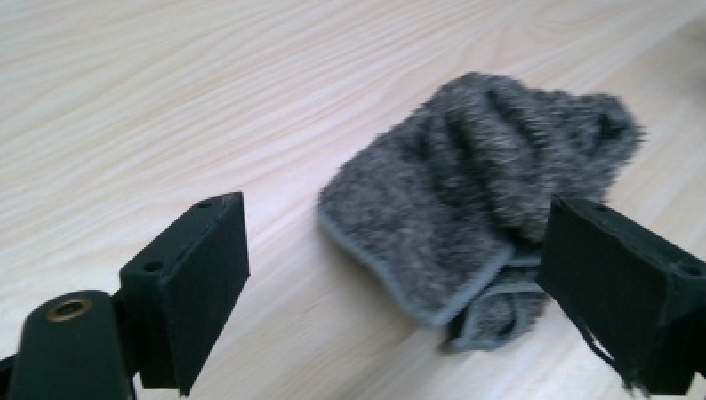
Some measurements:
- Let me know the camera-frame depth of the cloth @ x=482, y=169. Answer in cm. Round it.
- 16 centimetres
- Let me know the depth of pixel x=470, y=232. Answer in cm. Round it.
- 16 centimetres
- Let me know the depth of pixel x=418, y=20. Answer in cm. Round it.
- 29 centimetres
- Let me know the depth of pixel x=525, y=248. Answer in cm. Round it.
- 15 centimetres
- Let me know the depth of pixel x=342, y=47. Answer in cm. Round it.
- 26 centimetres
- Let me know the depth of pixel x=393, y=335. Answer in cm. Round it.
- 16 centimetres
